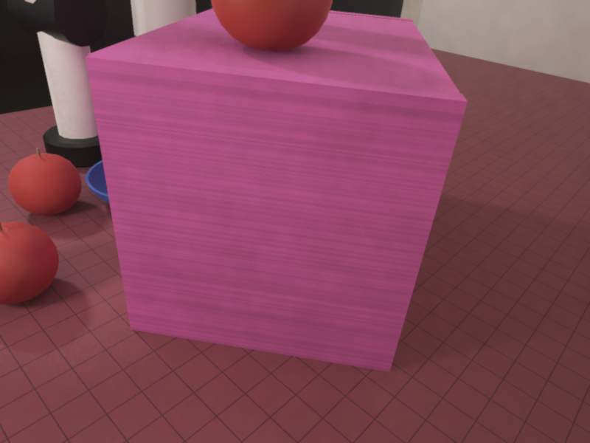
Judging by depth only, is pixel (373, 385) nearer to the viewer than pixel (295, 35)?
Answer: no
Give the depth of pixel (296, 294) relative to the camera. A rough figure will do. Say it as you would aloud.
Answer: three hundred twenty-three millimetres
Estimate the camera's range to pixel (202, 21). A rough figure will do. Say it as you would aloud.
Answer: three hundred ninety-two millimetres
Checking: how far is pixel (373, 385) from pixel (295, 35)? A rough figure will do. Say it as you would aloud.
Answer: two hundred fifty-nine millimetres
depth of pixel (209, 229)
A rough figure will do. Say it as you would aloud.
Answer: three hundred three millimetres
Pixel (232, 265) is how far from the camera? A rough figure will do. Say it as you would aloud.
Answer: three hundred seventeen millimetres
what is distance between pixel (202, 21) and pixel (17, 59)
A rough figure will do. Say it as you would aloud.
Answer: six hundred twenty-one millimetres
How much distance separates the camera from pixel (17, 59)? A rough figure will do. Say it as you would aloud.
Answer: eight hundred nineteen millimetres
